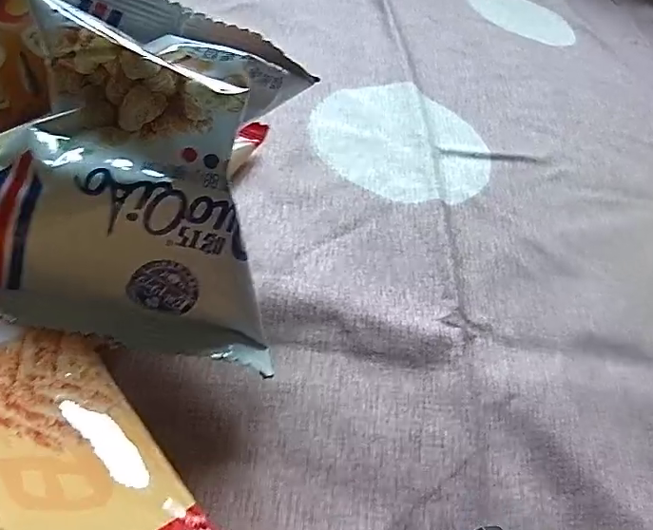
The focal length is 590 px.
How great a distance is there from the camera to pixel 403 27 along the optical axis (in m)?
0.272

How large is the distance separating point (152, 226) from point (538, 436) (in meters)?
0.099

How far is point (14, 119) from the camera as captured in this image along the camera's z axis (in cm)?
17.2

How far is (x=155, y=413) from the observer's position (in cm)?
11.9

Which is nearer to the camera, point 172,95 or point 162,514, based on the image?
point 162,514

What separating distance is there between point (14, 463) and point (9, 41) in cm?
15.3

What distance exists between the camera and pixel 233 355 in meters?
0.112

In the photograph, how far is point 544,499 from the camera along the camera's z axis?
4.72 inches

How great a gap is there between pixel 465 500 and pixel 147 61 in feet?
0.359

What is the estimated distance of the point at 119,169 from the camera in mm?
99

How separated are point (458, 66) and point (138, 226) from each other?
0.651 feet

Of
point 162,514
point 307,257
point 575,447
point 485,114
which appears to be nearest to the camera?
point 162,514

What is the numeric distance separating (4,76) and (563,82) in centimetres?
24.4

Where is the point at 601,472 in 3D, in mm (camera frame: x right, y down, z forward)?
(69, 47, 126)

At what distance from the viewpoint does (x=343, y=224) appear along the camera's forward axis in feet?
0.553

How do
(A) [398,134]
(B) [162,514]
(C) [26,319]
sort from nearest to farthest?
(B) [162,514]
(C) [26,319]
(A) [398,134]

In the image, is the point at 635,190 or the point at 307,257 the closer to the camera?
the point at 307,257

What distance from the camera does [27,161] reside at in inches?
3.69

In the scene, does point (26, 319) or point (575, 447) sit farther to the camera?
point (575, 447)

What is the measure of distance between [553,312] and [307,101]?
114mm

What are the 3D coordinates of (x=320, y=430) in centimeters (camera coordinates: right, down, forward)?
(-0.1, 3.6, 12.3)

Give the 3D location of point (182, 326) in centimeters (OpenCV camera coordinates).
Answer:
(-2.7, 1.1, 10.7)

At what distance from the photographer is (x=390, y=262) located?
0.528 feet
